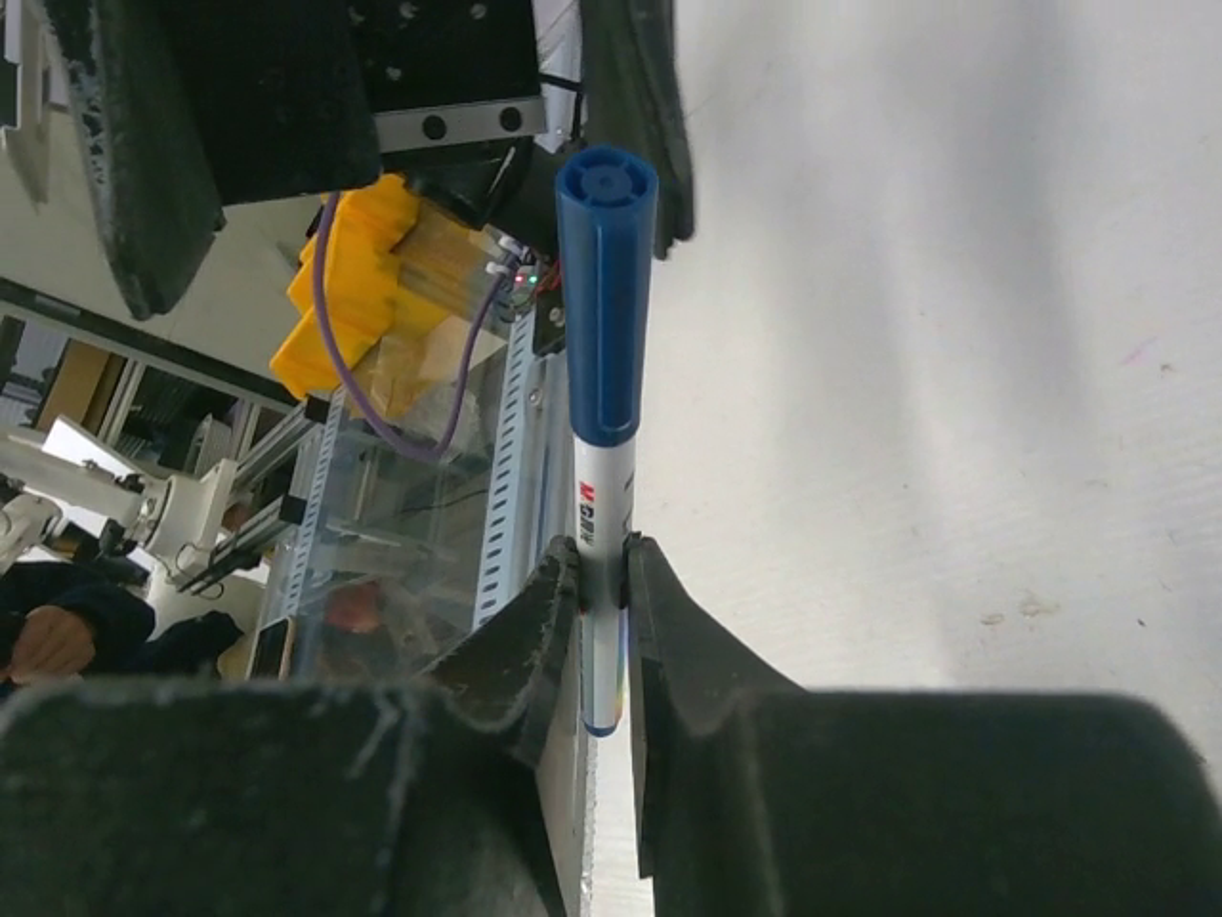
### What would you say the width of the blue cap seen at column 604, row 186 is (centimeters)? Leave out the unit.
1.1

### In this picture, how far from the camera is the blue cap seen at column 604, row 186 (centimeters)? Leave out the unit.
8.7

